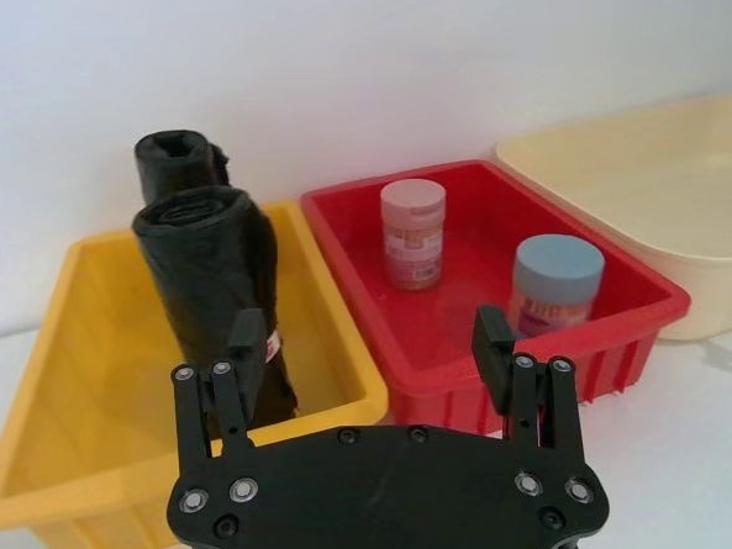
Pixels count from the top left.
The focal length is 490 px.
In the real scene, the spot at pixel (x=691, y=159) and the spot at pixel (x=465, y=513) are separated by 0.66 m, point to point.
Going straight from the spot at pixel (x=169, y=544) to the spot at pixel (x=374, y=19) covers 0.38 m.
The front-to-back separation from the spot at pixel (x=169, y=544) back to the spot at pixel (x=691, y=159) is 0.36 m.
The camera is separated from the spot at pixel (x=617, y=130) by 0.55 m.
